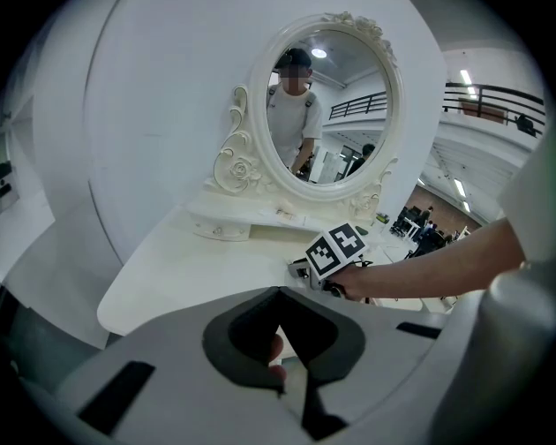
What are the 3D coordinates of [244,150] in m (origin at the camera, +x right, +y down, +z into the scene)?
(-0.098, -0.208, 0.352)

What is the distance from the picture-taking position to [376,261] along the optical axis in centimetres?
49.5

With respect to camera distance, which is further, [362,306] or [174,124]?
[174,124]

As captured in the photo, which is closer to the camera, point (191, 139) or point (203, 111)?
point (203, 111)

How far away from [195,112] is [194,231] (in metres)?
0.360

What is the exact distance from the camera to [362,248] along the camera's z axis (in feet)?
0.633

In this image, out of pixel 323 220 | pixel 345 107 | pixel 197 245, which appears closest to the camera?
pixel 197 245

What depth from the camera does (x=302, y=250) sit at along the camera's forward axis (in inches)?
17.20

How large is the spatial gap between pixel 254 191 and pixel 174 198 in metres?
0.310

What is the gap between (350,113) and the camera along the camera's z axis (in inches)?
143.17

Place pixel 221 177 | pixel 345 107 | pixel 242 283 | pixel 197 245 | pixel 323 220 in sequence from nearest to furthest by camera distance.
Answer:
pixel 242 283, pixel 197 245, pixel 221 177, pixel 323 220, pixel 345 107

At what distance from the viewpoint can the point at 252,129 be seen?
31.6cm

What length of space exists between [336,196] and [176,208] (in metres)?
0.596

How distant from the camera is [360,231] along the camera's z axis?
45.9cm

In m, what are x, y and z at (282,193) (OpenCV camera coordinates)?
(0.016, -0.096, 0.440)

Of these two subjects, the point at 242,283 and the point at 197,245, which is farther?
the point at 197,245

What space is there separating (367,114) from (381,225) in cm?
456.8

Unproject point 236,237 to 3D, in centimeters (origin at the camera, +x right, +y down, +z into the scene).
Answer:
(-12.1, 4.2, 37.4)

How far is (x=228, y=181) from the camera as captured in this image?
15.40 inches

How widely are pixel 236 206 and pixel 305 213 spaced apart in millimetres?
239

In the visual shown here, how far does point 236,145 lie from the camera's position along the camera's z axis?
34.0 centimetres

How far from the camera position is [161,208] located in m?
0.432

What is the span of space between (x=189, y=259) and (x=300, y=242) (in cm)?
35.3
